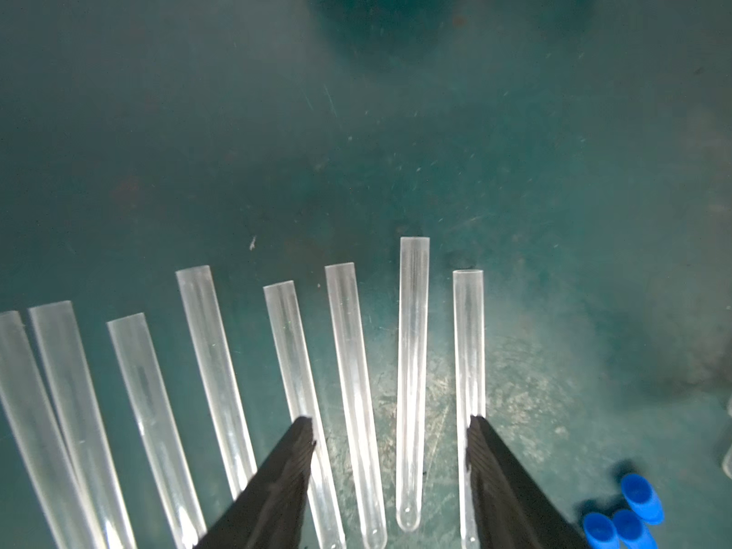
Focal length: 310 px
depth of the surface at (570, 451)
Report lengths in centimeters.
16.3 cm

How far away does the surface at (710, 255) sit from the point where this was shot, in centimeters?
14.9 cm

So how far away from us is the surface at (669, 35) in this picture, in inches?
5.6 in

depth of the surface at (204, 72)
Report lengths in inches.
6.5 in

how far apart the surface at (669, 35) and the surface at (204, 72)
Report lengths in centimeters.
24.2 cm

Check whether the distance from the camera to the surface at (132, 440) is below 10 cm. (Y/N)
N

